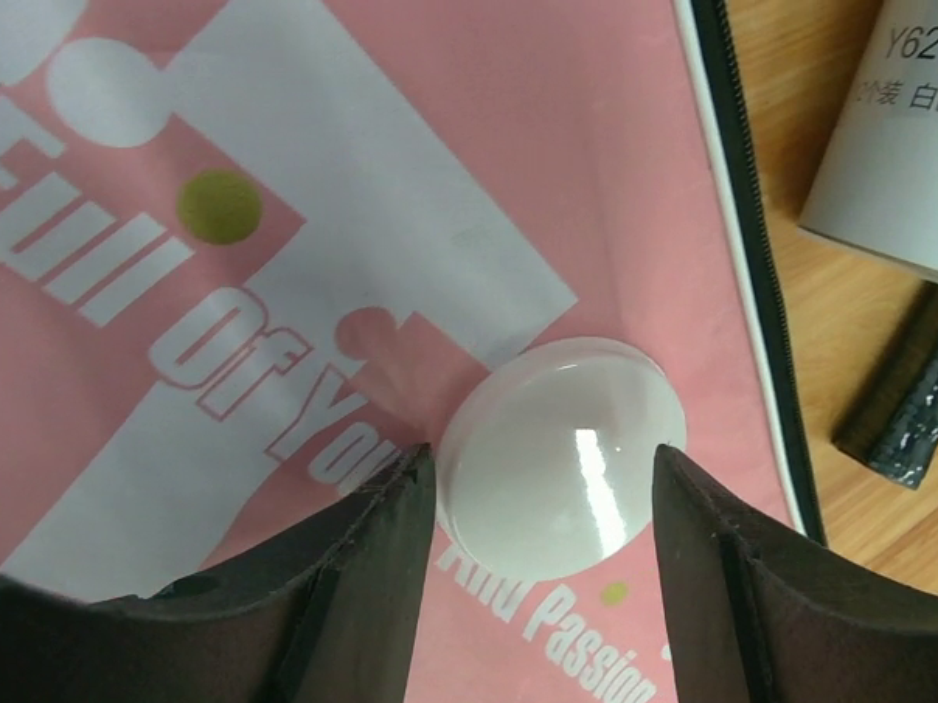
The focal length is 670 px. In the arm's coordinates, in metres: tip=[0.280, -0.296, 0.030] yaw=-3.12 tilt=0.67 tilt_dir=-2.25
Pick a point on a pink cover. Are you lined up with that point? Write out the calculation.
Pink cover: at (249, 210)
Spot straight below the gripper: (541, 457)
Gap right in the picture ≈ -0.053 m
Gap up in the picture ≈ 0.058 m
Picture right, in the arm's axes = (cos(yaw), sin(yaw)) = (cos(-3.12), sin(-3.12)) = (-1.000, -0.022)
Picture up, in the arm's axes = (-sin(yaw), cos(yaw)) = (0.022, -1.000)
Move = gap right × picture right + gap up × picture up = -0.053 × (-1.000, -0.022) + 0.058 × (0.022, -1.000) = (0.054, -0.057) m
New position = tip + move = (0.280, -0.296) + (0.054, -0.057) = (0.334, -0.353) m
Distance to move = √(0.054² + (-0.057)²) = 0.079 m
Lined up (within 0.02 m)? 0.079 ≥ 0.02, so no
